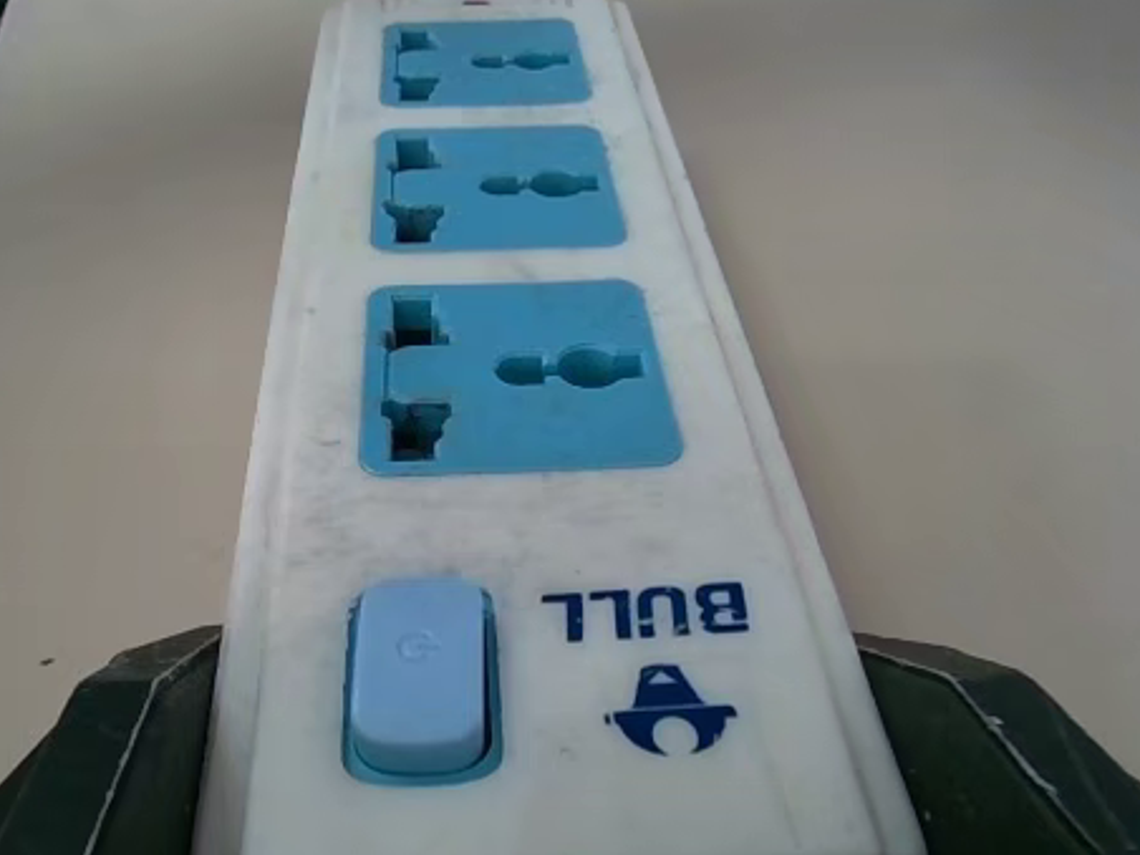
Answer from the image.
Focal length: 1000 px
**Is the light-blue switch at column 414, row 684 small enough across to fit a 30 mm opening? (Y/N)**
Y

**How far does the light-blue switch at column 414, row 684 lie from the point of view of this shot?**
8 cm

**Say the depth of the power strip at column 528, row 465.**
10 cm

